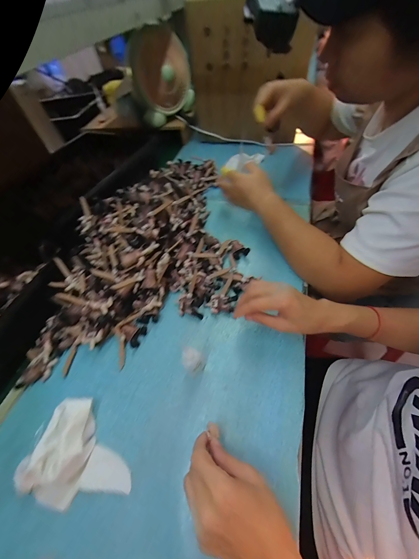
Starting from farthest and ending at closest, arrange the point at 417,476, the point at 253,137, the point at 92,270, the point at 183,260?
the point at 253,137
the point at 183,260
the point at 92,270
the point at 417,476

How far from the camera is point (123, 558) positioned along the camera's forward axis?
24.7 centimetres

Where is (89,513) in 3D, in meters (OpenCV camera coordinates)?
(-0.141, 0.275, 0.268)

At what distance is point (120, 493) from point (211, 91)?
92.0cm

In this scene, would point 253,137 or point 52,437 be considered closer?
point 52,437

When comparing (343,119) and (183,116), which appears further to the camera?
(183,116)

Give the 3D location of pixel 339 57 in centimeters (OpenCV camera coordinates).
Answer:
(16.8, -28.7, 29.6)

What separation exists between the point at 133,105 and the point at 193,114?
19.5cm

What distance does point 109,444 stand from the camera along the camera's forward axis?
0.305m

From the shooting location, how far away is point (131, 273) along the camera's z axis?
40.8 cm

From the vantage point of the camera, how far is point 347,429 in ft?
1.193

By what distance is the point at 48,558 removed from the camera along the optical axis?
247 mm

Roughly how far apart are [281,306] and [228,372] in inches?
5.46

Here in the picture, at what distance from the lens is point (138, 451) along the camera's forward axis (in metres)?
0.300

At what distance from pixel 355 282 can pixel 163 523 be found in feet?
1.359

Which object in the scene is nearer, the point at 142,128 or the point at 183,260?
the point at 183,260

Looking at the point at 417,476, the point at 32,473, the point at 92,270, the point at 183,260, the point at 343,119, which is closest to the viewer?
the point at 417,476

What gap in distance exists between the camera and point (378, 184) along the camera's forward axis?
35.4 cm

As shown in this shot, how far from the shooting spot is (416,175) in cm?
29.8

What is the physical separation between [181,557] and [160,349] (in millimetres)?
231

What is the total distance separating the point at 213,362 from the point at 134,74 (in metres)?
0.820

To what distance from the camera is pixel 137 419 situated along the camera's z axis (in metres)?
0.320

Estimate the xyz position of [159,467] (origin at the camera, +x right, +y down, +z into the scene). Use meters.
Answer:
(-0.063, 0.239, 0.289)
